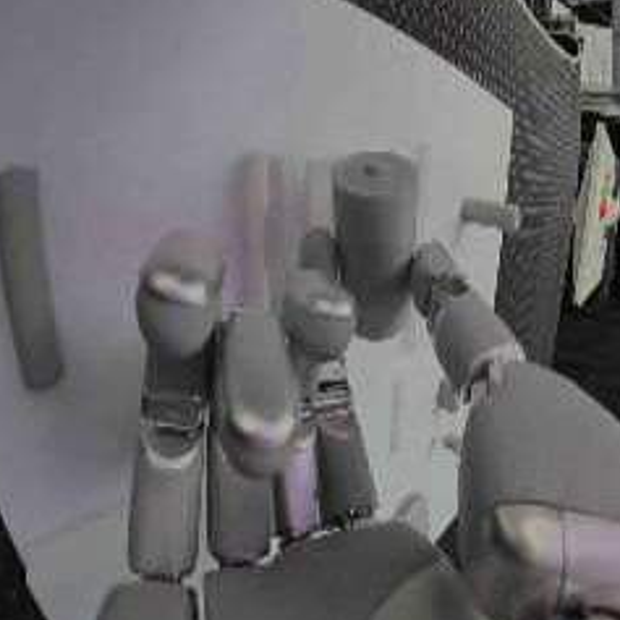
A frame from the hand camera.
**Question:** The spot at pixel [618, 328] or the spot at pixel [139, 3]: which one is farther away from the camera? Reply in plain English.
**Answer:** It would be the spot at pixel [618, 328].

**Question:** Looking at this photo, what's the depth of the spot at pixel [270, 194]? Reply in plain English.
**Answer:** The camera is 143 millimetres from the spot at pixel [270, 194].

**Question:** Give me the range from the camera to the spot at pixel [341, 51]. Reply in plain English.
**Answer:** Estimated at 148 millimetres.

**Question:** Tell me the distance from the camera to the spot at pixel [592, 359]. Reply in plain English.
**Answer:** The depth is 1369 millimetres.

**Question:** Depth-wise, which is further back, the spot at pixel [555, 302] or the spot at pixel [124, 419]? Reply in plain English.
**Answer:** The spot at pixel [555, 302], I'd say.

